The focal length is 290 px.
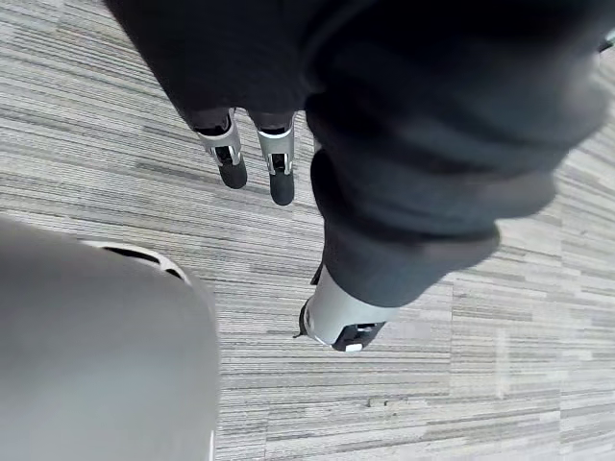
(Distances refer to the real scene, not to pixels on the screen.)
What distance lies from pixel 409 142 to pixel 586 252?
1.34m

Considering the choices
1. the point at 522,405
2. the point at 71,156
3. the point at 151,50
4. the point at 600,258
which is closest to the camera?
the point at 151,50

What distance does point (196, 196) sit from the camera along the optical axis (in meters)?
0.55

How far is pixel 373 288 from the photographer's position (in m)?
0.11

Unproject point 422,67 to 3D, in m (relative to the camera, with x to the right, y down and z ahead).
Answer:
(0.020, -0.032, 0.054)

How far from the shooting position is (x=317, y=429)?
62.1 centimetres

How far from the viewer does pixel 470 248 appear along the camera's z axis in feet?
0.28

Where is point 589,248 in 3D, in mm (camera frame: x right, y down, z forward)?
(973, 28, 1024)

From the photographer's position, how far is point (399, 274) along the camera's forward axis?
0.10 meters

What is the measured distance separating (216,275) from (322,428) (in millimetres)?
400

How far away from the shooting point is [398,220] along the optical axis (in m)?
0.08

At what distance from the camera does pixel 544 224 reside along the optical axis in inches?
37.01

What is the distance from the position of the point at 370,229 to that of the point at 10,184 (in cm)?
62.8

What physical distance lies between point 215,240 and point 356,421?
0.51 meters

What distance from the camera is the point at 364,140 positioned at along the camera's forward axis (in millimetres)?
66

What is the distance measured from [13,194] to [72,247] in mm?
504

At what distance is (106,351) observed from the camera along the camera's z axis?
11.4 cm

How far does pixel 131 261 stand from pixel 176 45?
0.12 meters

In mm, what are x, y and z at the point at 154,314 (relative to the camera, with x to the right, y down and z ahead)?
(-77, 36, 141)

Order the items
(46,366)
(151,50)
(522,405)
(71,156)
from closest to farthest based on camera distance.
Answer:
(151,50) → (46,366) → (71,156) → (522,405)

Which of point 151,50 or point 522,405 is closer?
point 151,50

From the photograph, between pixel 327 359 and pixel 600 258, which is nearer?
pixel 327 359
